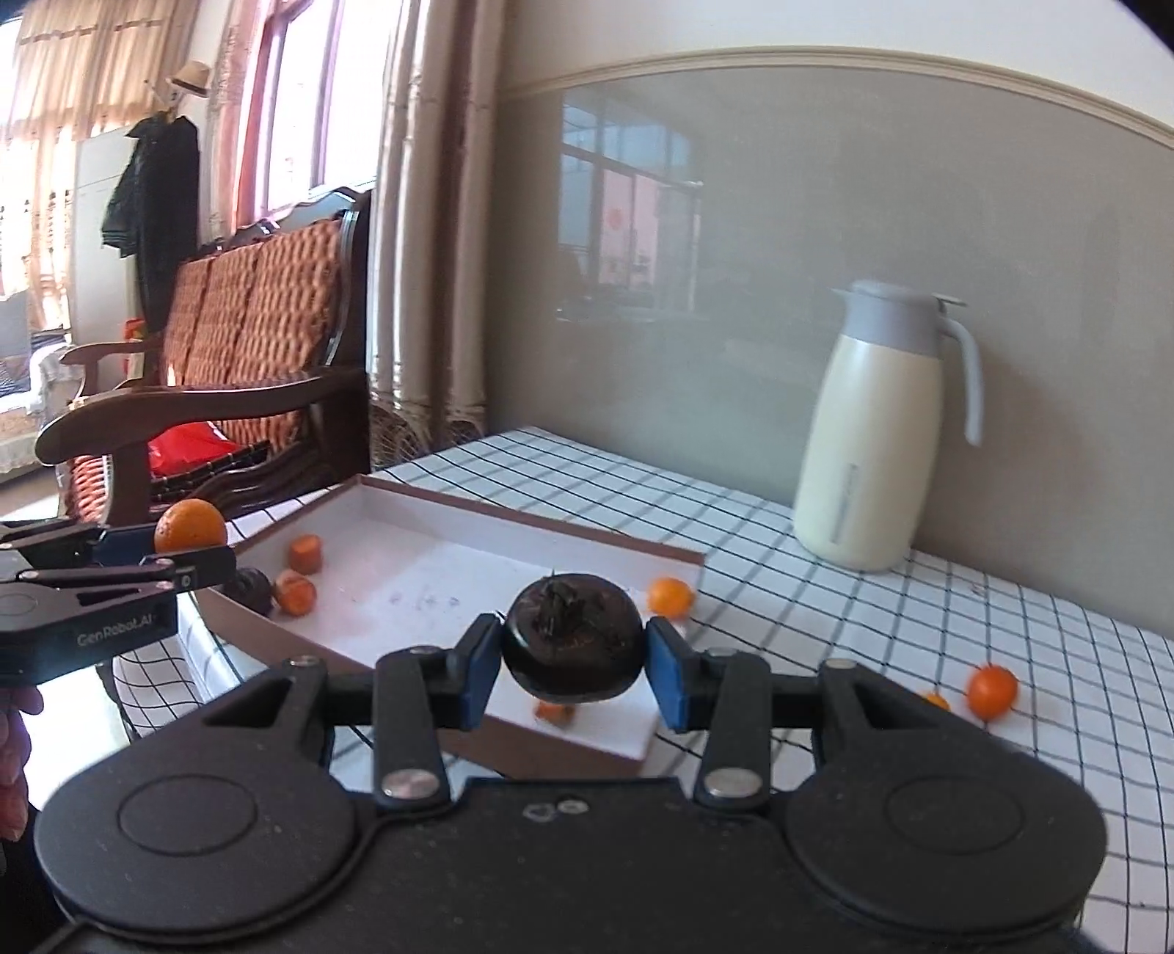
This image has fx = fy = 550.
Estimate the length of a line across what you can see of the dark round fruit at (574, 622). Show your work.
Real size ≈ 3.3 cm
Opposite edges: (574, 574), (574, 702)
Apparent size = 702 - 574 = 128 px
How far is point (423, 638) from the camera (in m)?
0.371
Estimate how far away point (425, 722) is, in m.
0.072
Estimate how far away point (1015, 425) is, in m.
0.449
